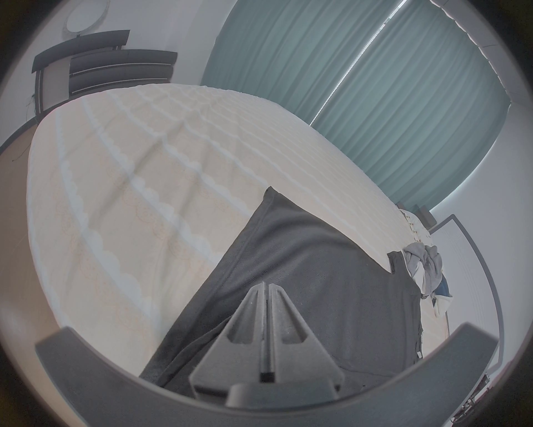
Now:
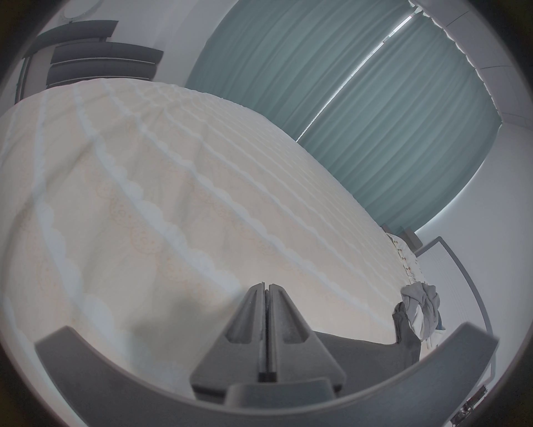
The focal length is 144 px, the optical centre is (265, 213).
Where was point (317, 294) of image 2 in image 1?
[311, 202]
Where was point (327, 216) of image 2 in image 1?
[326, 174]
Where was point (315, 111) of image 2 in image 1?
[325, 95]
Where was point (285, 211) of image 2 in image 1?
[292, 163]
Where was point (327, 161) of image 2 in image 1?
[340, 141]
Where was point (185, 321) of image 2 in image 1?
[245, 188]
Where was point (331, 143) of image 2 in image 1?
[342, 124]
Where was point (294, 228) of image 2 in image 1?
[298, 172]
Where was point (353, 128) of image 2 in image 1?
[362, 109]
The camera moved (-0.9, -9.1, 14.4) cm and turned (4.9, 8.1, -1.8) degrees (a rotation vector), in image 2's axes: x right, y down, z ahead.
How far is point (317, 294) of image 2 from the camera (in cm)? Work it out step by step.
In image 1: (311, 202)
Lens distortion: too large to triangulate
Depth by eye ≈ 15.2 cm
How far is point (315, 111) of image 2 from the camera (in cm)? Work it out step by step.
In image 1: (325, 95)
Lens distortion: too large to triangulate
Depth by eye ≈ 113.7 cm
